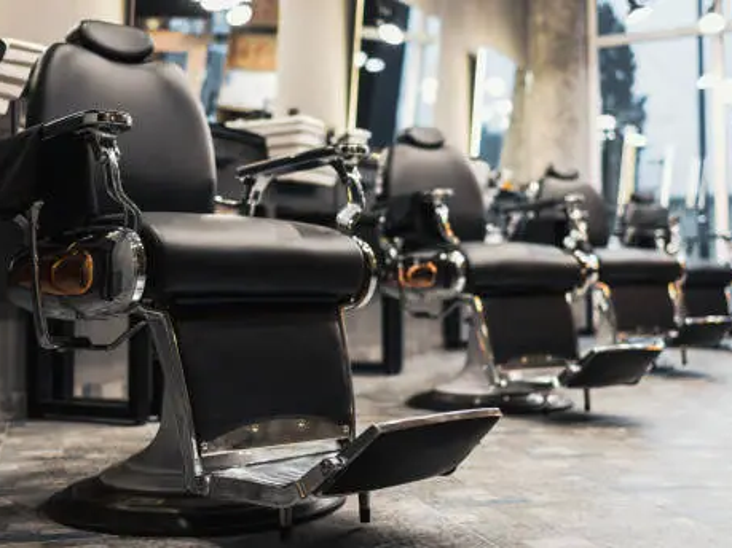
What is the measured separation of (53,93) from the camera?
6.10 ft

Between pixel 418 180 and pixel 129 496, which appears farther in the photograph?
pixel 418 180

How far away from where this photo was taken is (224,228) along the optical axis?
5.07 feet

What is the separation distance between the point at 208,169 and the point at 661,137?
22.4 feet

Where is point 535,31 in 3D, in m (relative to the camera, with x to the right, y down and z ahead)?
(1.35, -1.94, 7.48)

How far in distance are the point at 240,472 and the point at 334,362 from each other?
0.94ft

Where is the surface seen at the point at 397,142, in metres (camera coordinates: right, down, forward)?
(0.12, -0.48, 3.41)

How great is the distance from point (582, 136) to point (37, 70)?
237 inches

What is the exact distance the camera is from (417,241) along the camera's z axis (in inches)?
126

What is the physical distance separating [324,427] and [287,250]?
13.0 inches

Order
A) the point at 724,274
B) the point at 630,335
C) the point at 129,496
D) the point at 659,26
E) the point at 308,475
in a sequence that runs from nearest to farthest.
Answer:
1. the point at 308,475
2. the point at 129,496
3. the point at 630,335
4. the point at 724,274
5. the point at 659,26

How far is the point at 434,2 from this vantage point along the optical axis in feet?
19.3

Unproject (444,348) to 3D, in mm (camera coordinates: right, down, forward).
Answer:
(478, 454, 5736)

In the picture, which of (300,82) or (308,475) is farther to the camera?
(300,82)

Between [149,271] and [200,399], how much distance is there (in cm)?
23

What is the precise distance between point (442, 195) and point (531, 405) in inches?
29.3

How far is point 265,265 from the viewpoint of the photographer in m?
1.55

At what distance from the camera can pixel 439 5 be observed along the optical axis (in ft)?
19.6

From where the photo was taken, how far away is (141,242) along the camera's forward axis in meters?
1.50

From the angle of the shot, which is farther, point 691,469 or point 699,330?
point 699,330

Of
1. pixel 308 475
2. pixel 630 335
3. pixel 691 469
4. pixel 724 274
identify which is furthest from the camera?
pixel 724 274

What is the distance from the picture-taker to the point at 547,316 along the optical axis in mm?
3068

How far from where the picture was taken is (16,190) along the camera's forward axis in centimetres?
165
